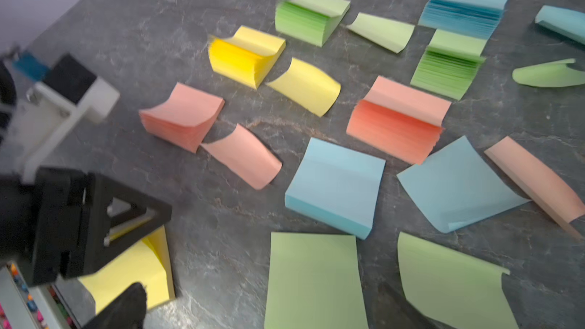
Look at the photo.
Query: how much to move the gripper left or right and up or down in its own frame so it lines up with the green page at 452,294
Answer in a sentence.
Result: It's 156 millimeters to the right and 90 millimeters down in the gripper's frame.
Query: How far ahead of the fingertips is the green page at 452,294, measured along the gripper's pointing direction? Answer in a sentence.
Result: The remaining forward travel before the fingers are even with the green page at 452,294 is 69 millimeters.
